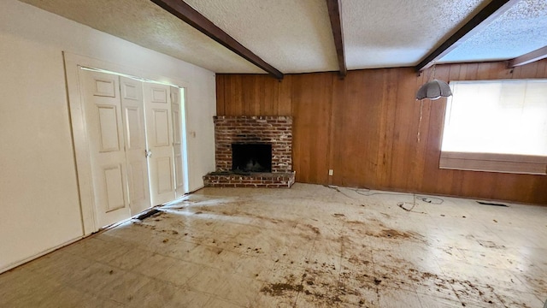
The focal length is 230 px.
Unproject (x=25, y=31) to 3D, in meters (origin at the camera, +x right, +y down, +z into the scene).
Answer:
(-2.27, -1.12, 2.07)

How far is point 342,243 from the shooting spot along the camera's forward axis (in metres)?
2.56

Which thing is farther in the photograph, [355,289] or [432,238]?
[432,238]

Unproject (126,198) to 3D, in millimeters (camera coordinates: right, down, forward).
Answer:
(-2039, 621, 3135)

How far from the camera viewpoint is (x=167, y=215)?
10.9ft

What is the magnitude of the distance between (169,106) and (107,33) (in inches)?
50.6

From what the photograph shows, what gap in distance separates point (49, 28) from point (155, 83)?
1.35 m

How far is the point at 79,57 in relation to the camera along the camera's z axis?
248 cm

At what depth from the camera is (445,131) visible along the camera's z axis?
4117mm

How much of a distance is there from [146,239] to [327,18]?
3.13 metres

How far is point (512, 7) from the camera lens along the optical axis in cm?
207

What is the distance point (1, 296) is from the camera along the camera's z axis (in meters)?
1.75

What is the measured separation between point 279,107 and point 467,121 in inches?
136

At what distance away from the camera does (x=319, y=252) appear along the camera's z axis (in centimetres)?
237

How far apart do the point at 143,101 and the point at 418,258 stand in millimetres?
3980

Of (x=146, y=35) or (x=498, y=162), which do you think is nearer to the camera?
(x=146, y=35)

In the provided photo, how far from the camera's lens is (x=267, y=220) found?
3.16 metres

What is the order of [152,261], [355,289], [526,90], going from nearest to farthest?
[355,289] < [152,261] < [526,90]

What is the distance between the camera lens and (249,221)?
3123 mm

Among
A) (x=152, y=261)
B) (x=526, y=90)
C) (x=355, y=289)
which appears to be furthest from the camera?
(x=526, y=90)

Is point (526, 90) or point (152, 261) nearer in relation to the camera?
point (152, 261)

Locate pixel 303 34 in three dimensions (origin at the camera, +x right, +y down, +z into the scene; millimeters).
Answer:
(369, -1450, 2756)

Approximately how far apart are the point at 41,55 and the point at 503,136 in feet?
20.9
